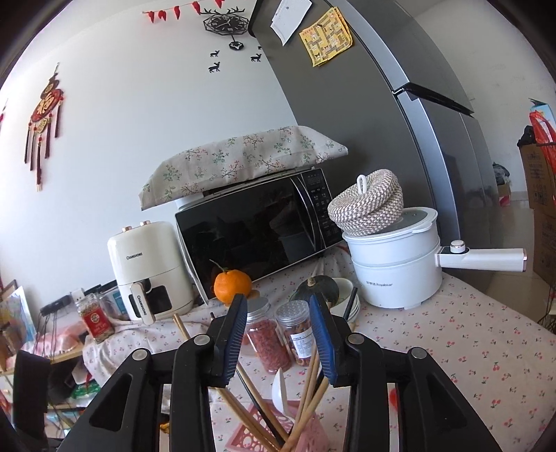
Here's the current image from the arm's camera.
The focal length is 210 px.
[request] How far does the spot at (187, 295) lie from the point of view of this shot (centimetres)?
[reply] Close to 59.5 centimetres.
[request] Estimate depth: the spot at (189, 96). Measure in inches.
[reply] Close to 29.7 inches.
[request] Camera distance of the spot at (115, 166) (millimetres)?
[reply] The spot at (115, 166) sits about 668 millimetres away.
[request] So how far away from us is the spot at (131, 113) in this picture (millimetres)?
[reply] Somewhere near 665 millimetres.
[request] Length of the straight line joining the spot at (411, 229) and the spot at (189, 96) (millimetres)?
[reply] Roughly 1019 millimetres.
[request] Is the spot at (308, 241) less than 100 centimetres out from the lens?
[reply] yes
